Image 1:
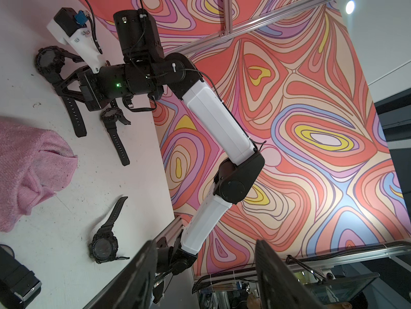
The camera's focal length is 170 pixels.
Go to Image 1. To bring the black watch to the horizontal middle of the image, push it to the right.
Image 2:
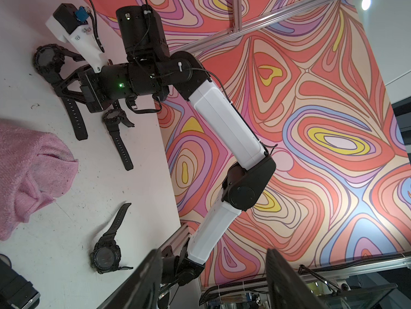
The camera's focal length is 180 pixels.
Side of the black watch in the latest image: left.
